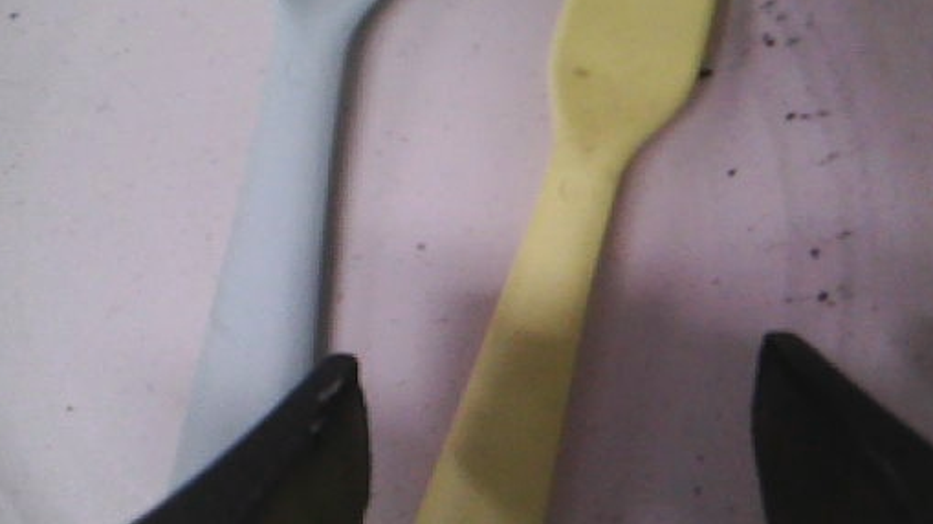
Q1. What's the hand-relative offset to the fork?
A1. 1.1 centimeters to the right; 4.4 centimeters up; 5.1 centimeters forward

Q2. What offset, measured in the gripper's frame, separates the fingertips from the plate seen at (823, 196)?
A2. 4.2 centimeters to the right; 1.3 centimeters up; 4.2 centimeters forward

